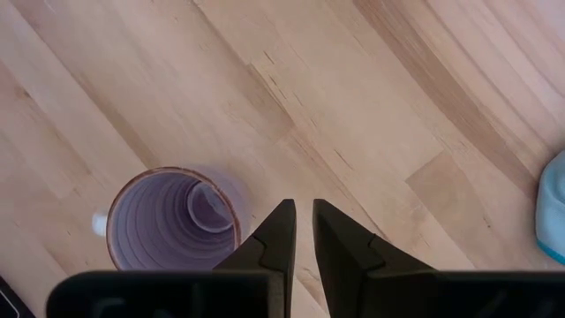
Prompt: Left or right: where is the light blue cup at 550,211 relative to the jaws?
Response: Right, I think.

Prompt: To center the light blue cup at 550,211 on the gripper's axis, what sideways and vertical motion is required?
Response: Shift 23.1 cm to the right and 7.6 cm down.

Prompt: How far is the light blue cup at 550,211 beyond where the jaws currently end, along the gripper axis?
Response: About 12.7 cm.

